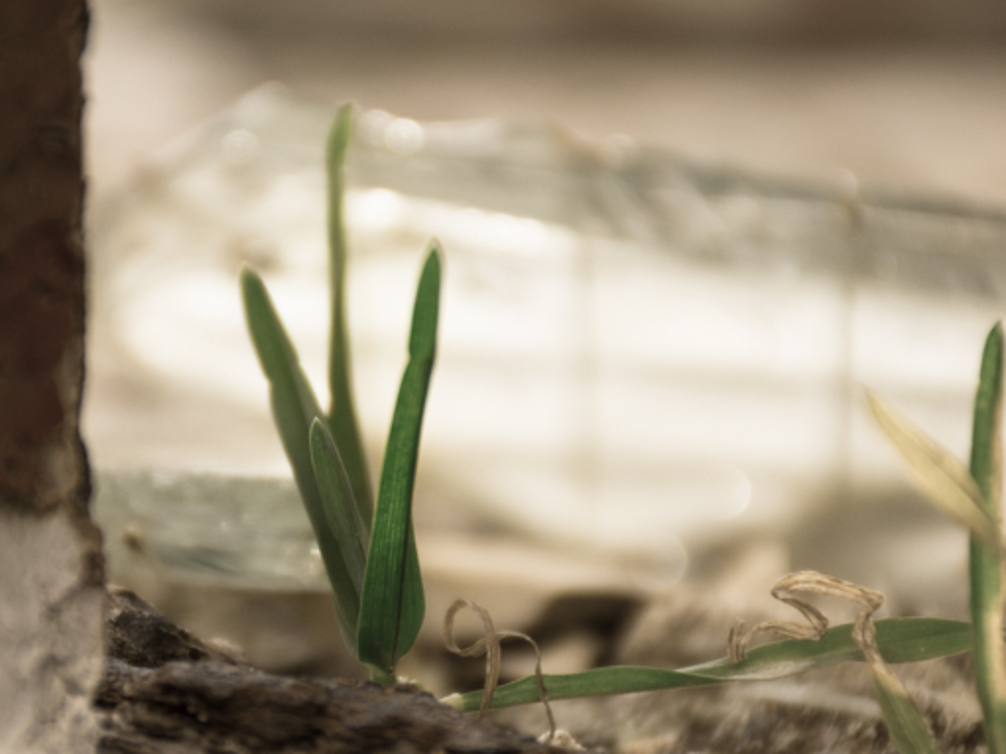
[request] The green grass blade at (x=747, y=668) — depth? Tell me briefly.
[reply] 0.15 m or so.
